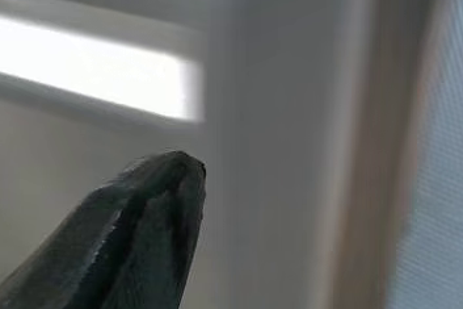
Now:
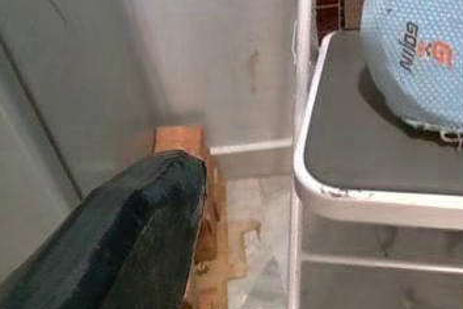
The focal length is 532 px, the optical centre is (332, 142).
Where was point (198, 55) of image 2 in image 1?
hidden
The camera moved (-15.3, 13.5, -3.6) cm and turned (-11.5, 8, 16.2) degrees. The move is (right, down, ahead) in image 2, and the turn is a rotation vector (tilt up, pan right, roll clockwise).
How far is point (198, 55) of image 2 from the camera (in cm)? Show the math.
Match in image 1: hidden, so can't triangulate
Depth by eye ≈ 95.0 cm
